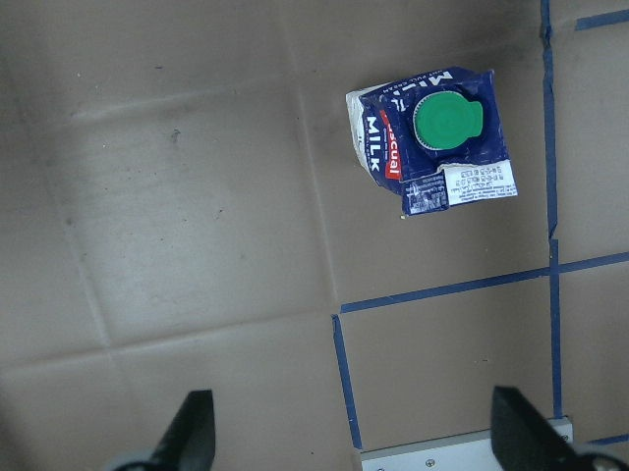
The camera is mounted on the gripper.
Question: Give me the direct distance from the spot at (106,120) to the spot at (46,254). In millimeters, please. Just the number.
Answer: 153

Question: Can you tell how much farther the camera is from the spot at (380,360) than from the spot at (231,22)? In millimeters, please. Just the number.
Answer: 106

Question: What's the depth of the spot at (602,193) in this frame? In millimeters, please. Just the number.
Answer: 461

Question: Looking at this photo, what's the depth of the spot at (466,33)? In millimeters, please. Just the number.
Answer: 414

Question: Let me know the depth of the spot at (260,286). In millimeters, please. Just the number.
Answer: 479

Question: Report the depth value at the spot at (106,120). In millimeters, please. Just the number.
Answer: 425

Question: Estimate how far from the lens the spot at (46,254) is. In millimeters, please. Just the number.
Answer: 461

